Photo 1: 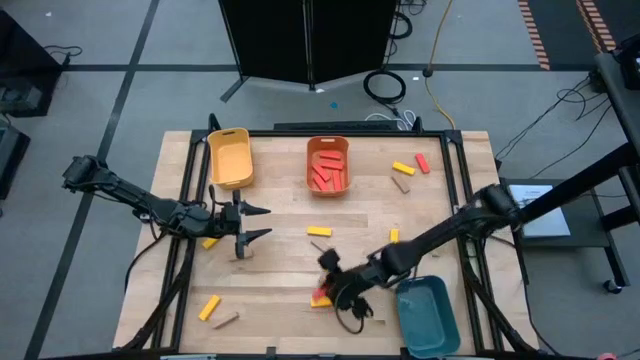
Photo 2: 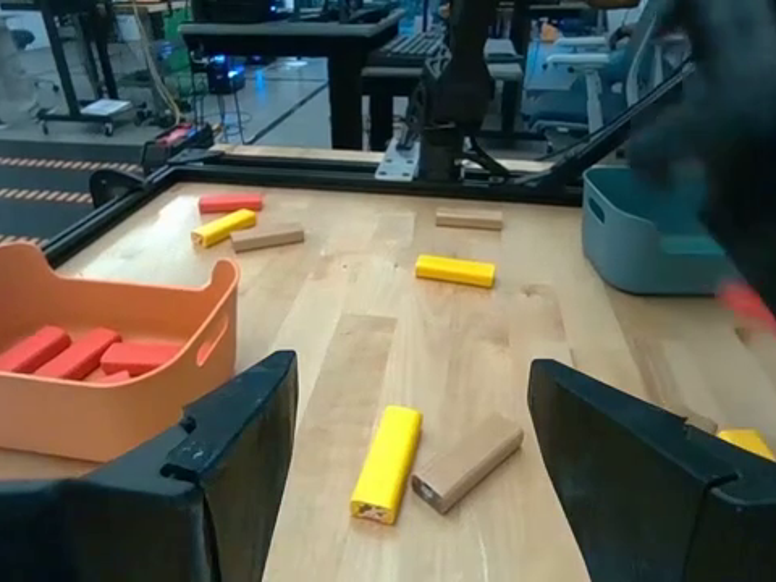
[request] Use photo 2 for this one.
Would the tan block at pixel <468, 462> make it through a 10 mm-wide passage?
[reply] no
